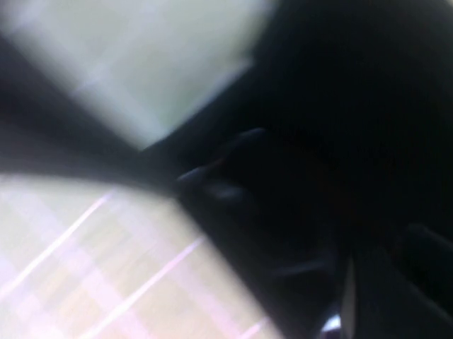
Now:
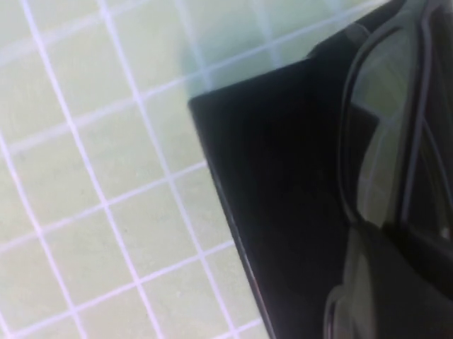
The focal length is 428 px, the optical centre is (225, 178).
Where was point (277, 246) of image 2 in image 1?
[317, 313]
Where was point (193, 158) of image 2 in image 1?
[189, 235]
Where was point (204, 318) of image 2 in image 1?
out of view
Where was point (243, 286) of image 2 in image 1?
out of view
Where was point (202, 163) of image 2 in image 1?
[201, 238]
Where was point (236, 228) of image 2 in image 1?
[262, 303]
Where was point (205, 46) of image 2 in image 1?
[161, 110]
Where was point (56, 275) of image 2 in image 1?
out of view
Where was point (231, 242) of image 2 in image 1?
[265, 319]
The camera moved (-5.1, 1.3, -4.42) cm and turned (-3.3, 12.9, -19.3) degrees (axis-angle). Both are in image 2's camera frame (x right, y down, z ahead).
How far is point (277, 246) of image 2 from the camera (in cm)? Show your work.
Match in image 1: (317, 313)
Lens distortion: small
Corrected for the turn = (317, 313) rotated by (3.3, -12.9, 19.3) degrees = (176, 292)
Shift in x = 176 - 277 = -101 px
Pixels from centre = 176 - 225 = -49 px
Depth = (focal length * move right - pixels from centre * move ahead) / shift = (428 * (-5.1) - (-49) * (-4.42)) / (-101) = (-2182.8 - 216.58) / (-101) = -2399.38 / (-101) = 23.8 cm
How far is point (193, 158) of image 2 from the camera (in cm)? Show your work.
Match in image 1: (189, 235)
Lens distortion: small
Corrected for the turn = (189, 235) rotated by (3.3, -12.9, 19.3) degrees = (77, 180)
Shift in x = 77 - 193 = -116 px
Pixels from centre = 77 - 225 = -148 px
Depth = (focal length * move right - pixels from centre * move ahead) / shift = (428 * (-5.1) - (-148) * (-4.42)) / (-116) = (-2182.8 - 654.16) / (-116) = -2836.96 / (-116) = 24.5 cm
